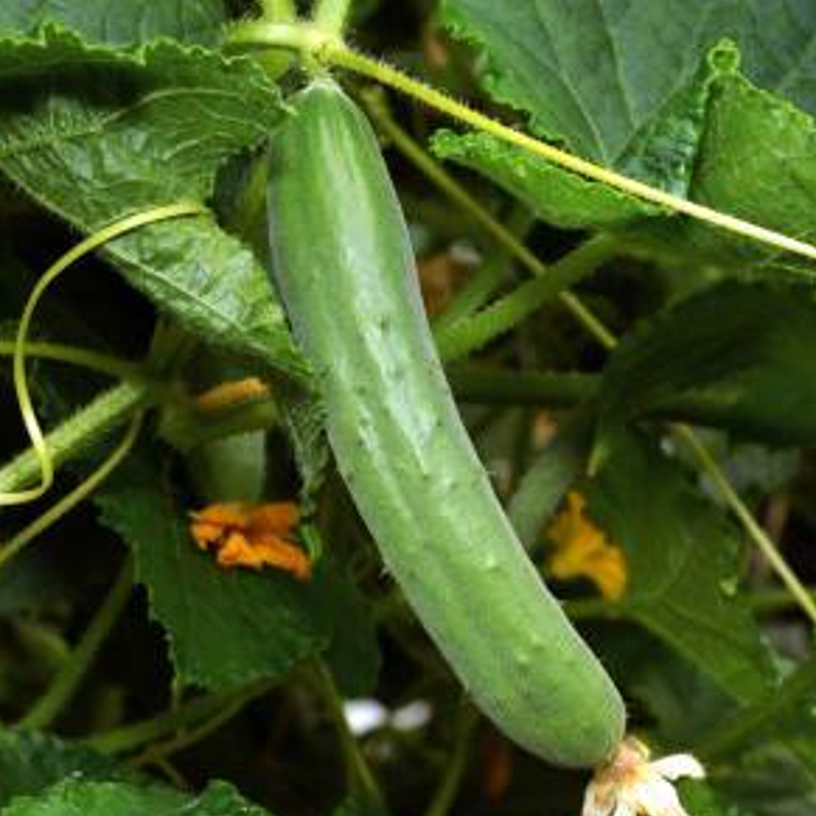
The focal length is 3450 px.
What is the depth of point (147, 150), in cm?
68.9
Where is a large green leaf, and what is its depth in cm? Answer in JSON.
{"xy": [814, 88], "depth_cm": 76.6}
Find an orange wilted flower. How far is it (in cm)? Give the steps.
Position in the image: (250, 536)
Opposite edges: (189, 520), (307, 553)
Apparent span = √((307 - 189)² + (553 - 520)²) = 123 px
Actual span ≈ 2.8 cm
Depth = focal length · actual span / apparent span = 3450 · 2.8 / 123 = 78.5 cm
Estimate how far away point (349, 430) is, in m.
0.652
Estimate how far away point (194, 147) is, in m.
0.690
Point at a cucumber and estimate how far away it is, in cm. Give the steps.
Position in the image: (419, 438)
Opposite edges: (295, 96), (559, 764)
Apparent span = √((559 - 295)² + (764 - 96)²) = 718 px
Actual span ≈ 13.6 cm
Depth = focal length · actual span / apparent span = 3450 · 13.6 / 718 = 65.3 cm
